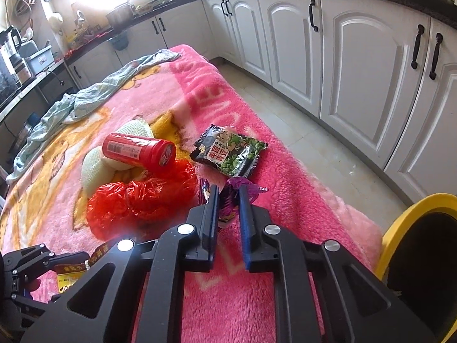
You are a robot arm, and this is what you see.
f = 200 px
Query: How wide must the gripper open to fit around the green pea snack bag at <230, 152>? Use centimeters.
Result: That'd be about 4.8cm.
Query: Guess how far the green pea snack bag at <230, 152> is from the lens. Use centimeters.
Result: About 20.6cm.
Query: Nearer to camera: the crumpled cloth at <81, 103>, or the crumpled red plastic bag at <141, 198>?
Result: Closer: the crumpled red plastic bag
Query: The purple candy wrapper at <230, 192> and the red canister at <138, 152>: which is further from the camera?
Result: The red canister sits farther back.
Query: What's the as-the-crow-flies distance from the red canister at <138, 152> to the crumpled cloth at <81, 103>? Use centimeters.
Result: Looks like 44.2cm.
